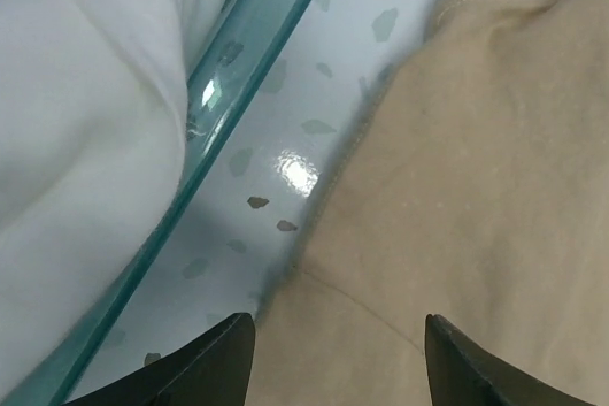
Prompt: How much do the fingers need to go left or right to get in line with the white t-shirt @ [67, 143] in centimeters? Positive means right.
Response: -5.3

